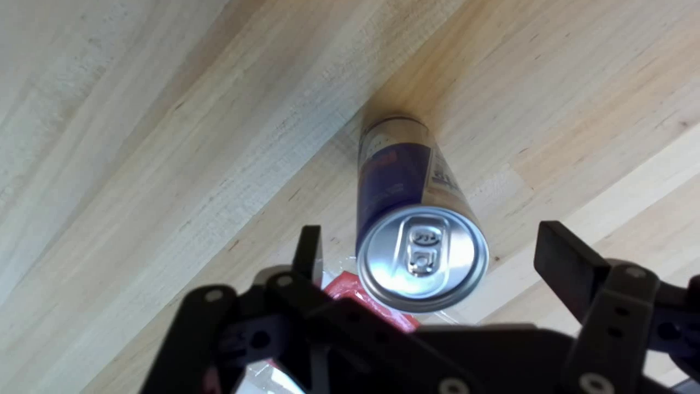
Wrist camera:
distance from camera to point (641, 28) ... 24 centimetres
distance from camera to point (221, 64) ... 26 centimetres
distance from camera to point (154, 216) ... 30 centimetres
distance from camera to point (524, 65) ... 25 centimetres
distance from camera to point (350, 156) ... 28 centimetres
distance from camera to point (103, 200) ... 30 centimetres
